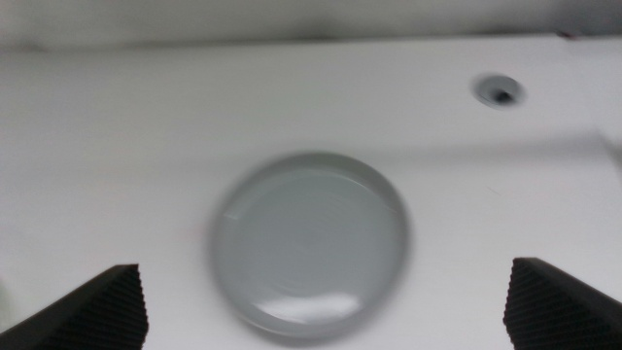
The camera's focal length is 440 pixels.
Does the round grey grommet measure wider than 81 mm across? (yes/no)
no
